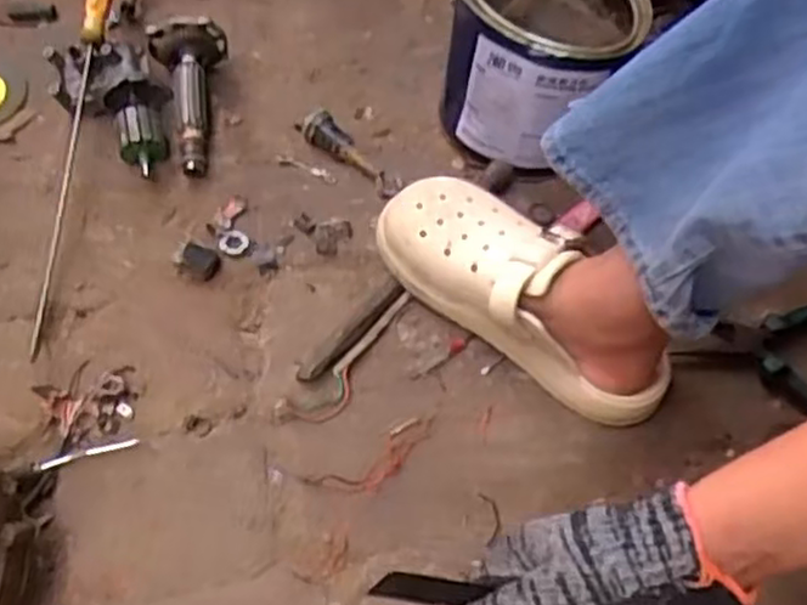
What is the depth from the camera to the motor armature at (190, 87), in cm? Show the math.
Edge pixels: (162, 21), (205, 175)
True size across the line of sight ≈ 14.5 cm
Size in pixels = √((205 − 162)² + (175 − 21)²) = 160 px
Focal length ≈ 850 px
Distance = focal length × true size / size in pixels = 850 × 14.5 / 160 = 77.0 cm
